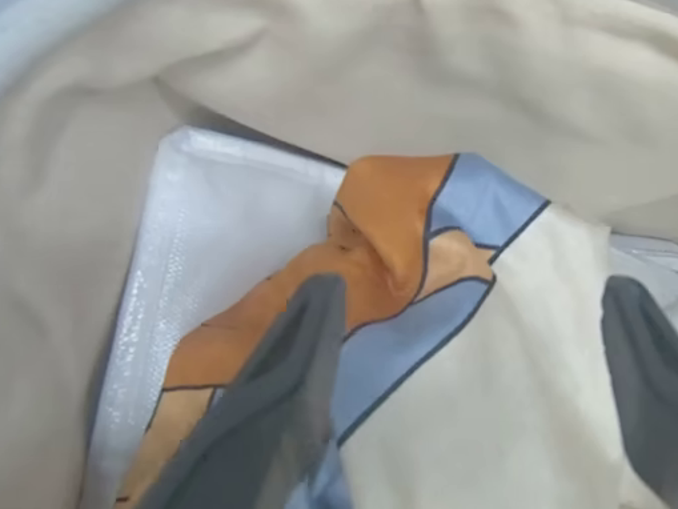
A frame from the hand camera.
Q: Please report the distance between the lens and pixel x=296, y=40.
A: Its depth is about 194 millimetres.
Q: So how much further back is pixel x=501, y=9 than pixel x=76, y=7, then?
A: That's about 29 millimetres.
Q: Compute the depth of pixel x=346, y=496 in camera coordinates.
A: Close to 142 millimetres.
